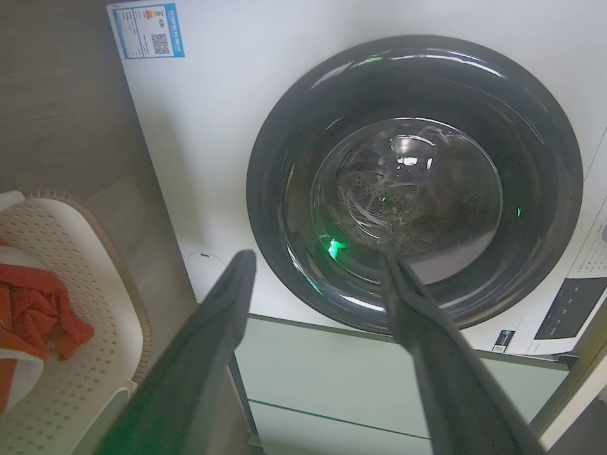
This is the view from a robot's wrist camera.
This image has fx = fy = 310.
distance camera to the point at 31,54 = 39.8 centimetres
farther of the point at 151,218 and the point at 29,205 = the point at 151,218
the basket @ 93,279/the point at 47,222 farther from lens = the basket @ 93,279
